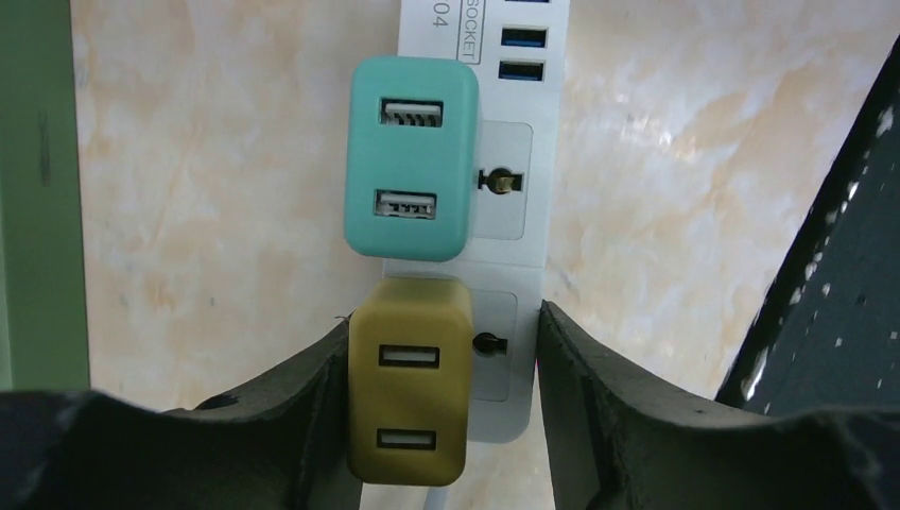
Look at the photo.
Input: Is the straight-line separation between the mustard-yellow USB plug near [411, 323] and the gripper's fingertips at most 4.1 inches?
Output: yes
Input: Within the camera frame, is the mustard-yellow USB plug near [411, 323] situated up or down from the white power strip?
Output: down
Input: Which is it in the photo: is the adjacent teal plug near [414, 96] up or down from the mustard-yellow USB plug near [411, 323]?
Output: up
